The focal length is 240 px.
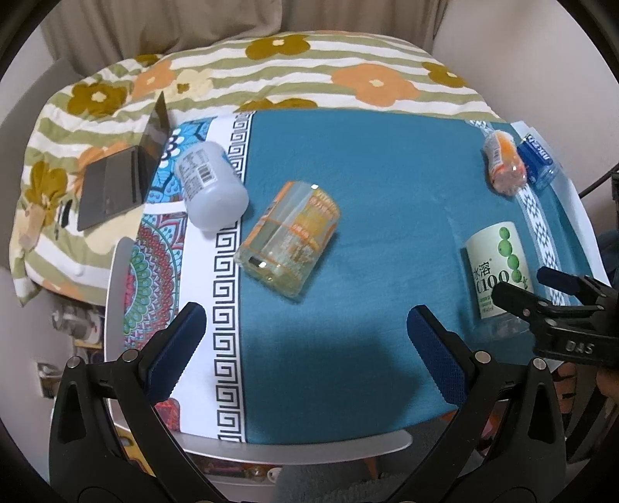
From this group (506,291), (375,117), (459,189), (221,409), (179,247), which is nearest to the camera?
(506,291)

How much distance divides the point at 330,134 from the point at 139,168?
0.567m

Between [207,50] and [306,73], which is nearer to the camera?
[306,73]

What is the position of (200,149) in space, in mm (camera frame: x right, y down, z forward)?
(-104, -85, 205)

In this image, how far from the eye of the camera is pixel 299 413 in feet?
0.536

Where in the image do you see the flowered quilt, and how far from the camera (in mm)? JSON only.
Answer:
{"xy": [348, 70], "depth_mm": 672}

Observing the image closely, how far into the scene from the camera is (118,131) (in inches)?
23.00

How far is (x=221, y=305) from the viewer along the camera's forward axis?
204 millimetres

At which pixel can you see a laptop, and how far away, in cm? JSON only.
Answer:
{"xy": [124, 170], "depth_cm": 51.9}

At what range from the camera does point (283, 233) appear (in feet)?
0.555

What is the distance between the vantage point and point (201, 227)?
0.206 metres

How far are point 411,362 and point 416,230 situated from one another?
135mm

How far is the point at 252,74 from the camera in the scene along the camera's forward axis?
0.672 metres

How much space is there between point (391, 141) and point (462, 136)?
14.5 cm

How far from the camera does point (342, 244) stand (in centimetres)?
22.9

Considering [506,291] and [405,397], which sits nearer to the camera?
[506,291]

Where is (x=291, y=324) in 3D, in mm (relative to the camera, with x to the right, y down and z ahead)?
(-14, 76, 198)

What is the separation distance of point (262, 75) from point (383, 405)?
88.8cm

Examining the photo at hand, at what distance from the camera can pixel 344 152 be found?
27.8cm

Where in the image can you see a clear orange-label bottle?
[288, 242]

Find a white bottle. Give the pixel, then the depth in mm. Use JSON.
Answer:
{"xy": [211, 186], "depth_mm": 186}
